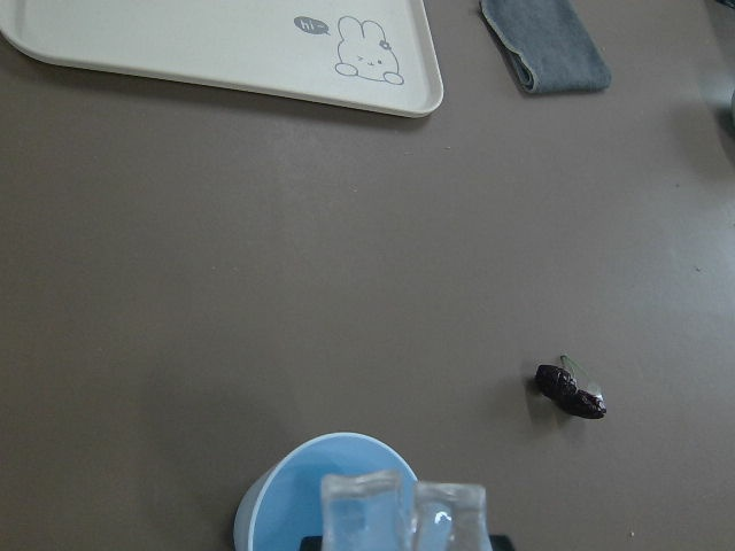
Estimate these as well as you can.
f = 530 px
How far is the point at x=293, y=61 from where the picture was taken? Give it in millimetres.
393 mm

By how much does the camera's distance to the point at x=283, y=110 exceed its distance to the point at x=200, y=200? Give it in millimetres.
50 mm

What distance is the point at x=527, y=414 from the camera at? Give it in millimetres.
366 mm

how far is it the point at x=527, y=414 to the point at x=293, y=61
Give it in millimetres.
303 mm

How distant is the point at x=612, y=144 from the point at x=603, y=426? Give it in millimetres.
283 mm

